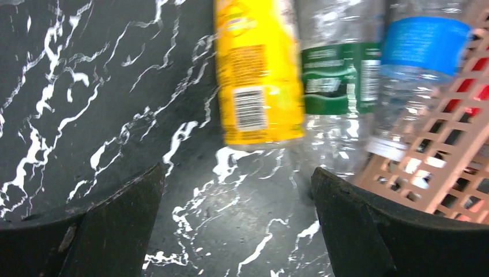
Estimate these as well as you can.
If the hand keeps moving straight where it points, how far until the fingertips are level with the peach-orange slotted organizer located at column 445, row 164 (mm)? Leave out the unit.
28
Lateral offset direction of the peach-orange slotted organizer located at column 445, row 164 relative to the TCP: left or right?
right
